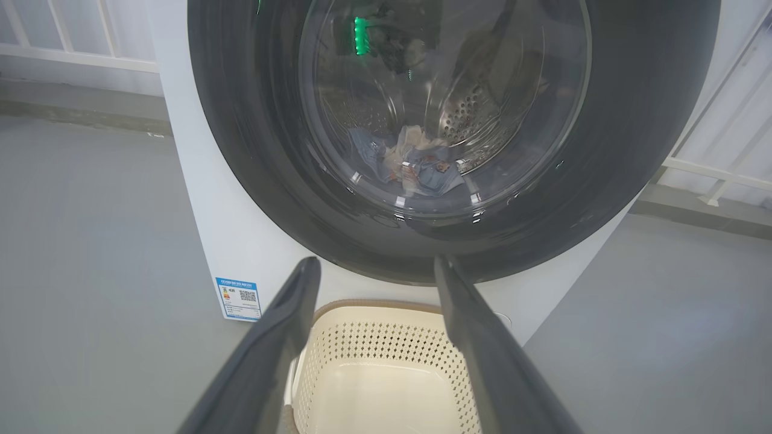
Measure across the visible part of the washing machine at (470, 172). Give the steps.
Real span ≈ 52.0 cm
Opposite edges: (183, 172), (654, 172)
Span in pixels = 654 - 183 = 471 px
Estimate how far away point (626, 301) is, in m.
0.728
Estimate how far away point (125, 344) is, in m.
0.461
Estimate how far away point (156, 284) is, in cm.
55.8
